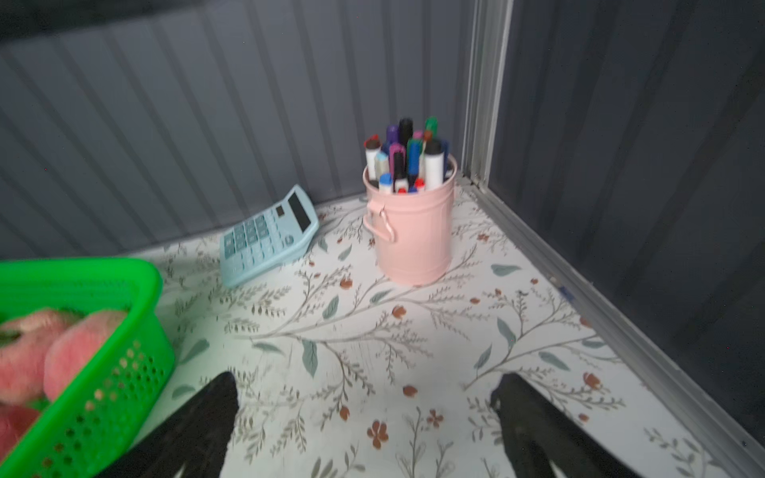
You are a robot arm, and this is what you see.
Question: Would the NumPy slice img[:, img.shape[1] // 2:] include the part of the basket at (86, 429)? Format: JSON
Answer: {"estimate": "no"}

Question: If we cropped this photo down to only its right half, would the part of the basket at (86, 429) still be in it? Format: JSON
Answer: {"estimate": "no"}

Question: To get the pink peach at (73, 351) centred in the shot as soon as possible, should the camera turn right or left? Format: JSON
Answer: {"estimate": "left"}

